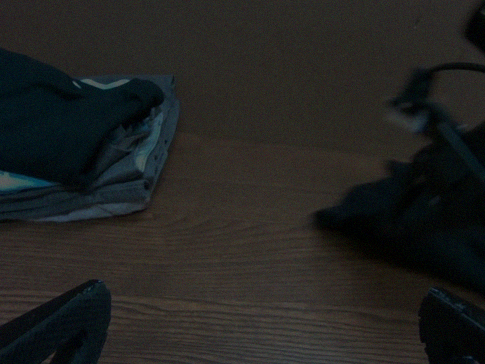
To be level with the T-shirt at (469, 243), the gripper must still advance 230 millimetres.
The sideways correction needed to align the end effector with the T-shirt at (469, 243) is 227 millimetres right.
